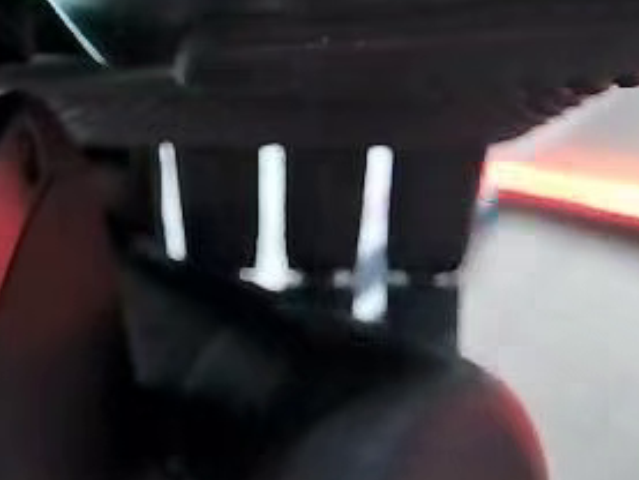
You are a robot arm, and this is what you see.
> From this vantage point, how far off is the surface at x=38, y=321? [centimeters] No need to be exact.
Somewhere near 6 cm.
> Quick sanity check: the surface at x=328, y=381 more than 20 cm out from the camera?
no
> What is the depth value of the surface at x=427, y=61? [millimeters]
About 67 mm from the camera.
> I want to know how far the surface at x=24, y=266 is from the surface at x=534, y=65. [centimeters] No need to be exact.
The distance is about 5 cm.
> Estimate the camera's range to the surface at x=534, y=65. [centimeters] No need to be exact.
Its depth is about 7 cm.
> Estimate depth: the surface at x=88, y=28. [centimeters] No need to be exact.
Close to 6 cm.
